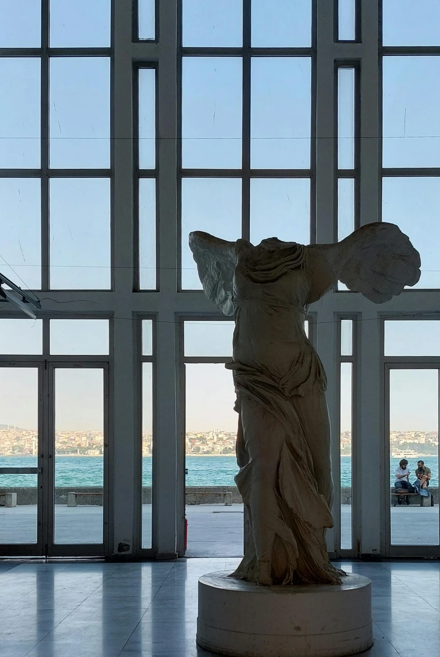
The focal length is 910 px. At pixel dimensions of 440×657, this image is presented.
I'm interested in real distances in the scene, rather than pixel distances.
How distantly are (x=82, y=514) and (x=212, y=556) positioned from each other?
1.73 meters

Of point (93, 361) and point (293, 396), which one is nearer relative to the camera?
point (293, 396)

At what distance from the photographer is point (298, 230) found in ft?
38.2

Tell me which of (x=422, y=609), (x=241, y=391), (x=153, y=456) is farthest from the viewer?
(x=153, y=456)

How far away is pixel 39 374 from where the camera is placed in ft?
38.6

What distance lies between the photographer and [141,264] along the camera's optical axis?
38.2 ft

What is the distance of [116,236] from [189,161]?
1378 mm

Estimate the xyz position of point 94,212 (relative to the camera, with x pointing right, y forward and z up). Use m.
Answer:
(-1.61, 11.83, 1.50)

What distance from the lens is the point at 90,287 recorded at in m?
11.7

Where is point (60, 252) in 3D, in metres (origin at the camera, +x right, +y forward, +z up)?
(-2.05, 11.79, 0.97)

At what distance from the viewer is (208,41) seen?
11941 mm

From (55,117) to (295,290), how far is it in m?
6.70

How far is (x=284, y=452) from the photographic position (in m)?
6.07

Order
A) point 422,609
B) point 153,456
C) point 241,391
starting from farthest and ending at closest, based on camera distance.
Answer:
point 153,456 → point 422,609 → point 241,391

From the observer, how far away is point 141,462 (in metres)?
11.3

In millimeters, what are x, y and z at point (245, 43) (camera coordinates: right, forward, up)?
(335, 11853, 3695)

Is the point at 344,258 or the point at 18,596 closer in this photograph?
the point at 344,258

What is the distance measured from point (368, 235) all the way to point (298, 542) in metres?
2.18

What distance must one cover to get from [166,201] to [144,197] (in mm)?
396

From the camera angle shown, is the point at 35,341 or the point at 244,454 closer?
the point at 244,454

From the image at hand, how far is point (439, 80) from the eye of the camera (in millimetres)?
11832

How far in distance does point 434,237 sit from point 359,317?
1.48 m

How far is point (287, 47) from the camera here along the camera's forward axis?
1181 cm
